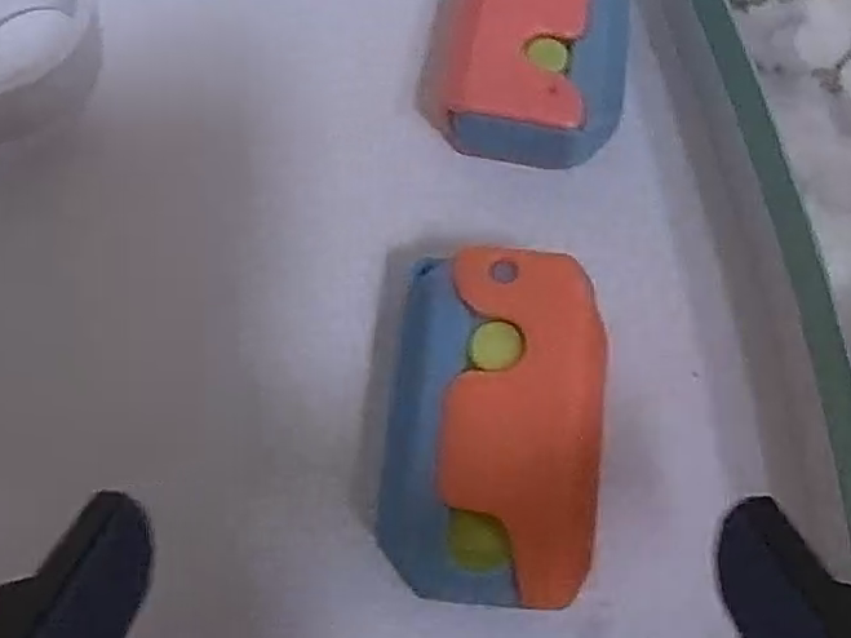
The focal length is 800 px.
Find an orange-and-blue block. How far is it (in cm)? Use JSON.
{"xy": [537, 8], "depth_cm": 18.3}
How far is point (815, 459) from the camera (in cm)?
15.4
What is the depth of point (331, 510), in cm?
16.2
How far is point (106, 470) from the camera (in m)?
0.17
